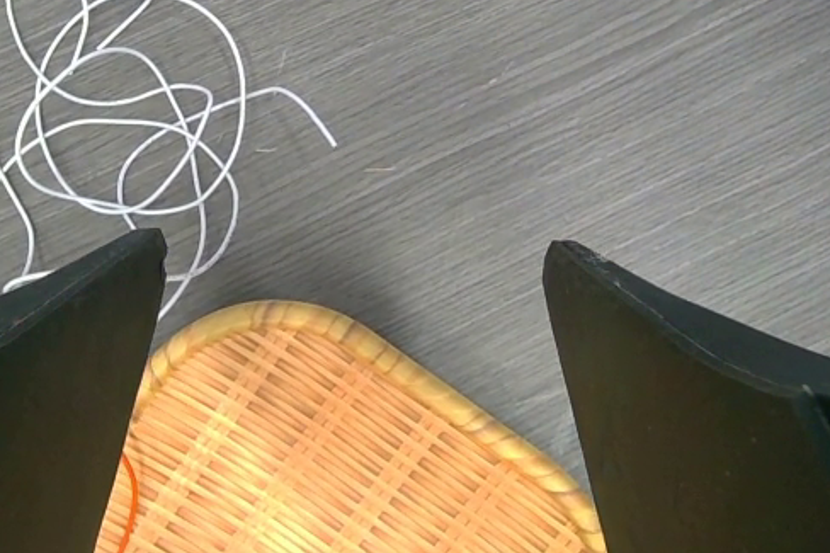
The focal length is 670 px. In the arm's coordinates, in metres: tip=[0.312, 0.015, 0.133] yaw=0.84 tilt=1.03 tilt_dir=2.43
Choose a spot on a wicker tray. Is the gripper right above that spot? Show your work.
Wicker tray: pixel (298, 455)
Going straight down, the gripper lands at: (363, 270)
Offset right in the image ≈ -0.024 m
Offset up in the image ≈ -0.070 m
Image right, in the arm's axes = (cos(yaw), sin(yaw)) = (cos(0.84), sin(0.84)) = (0.667, 0.745)
Image up, in the arm's axes = (-sin(yaw), cos(yaw)) = (-0.745, 0.667)
Move = offset right × image right + offset up × image up = -0.024 × (0.667, 0.745) + (-0.070) × (-0.745, 0.667) = (0.036, -0.065) m
Target = tip + move = (0.312, 0.015) + (0.036, -0.065) = (0.348, -0.050) m
Length of the move = √(0.036² + (-0.065)²) = 0.074 m
Lined up (within 0.02 m)? 0.074 ≥ 0.02, so no
